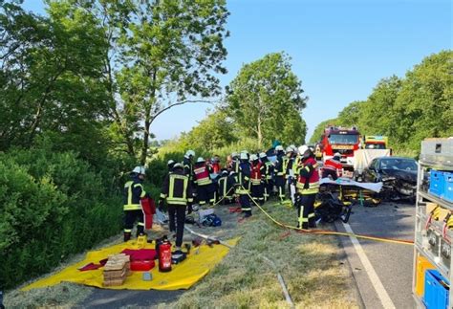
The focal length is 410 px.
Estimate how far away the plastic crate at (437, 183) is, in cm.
384.6
